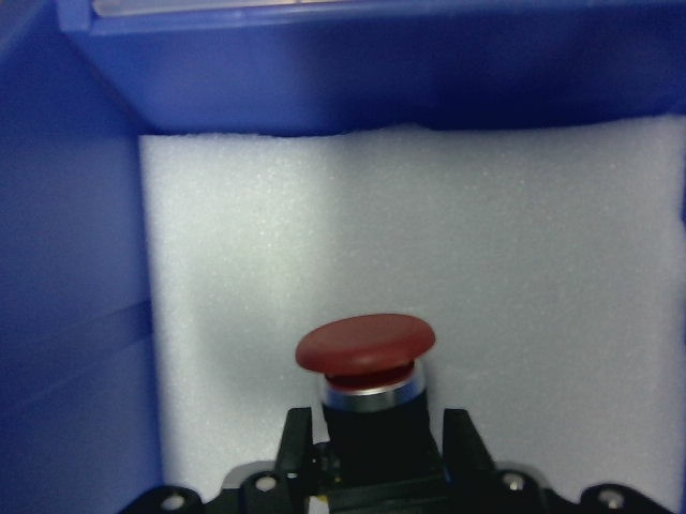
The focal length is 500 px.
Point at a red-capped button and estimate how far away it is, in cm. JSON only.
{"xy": [362, 345], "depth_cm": 13.4}
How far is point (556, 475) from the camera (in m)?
0.162
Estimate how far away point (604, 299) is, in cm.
15.9
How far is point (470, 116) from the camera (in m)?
0.156
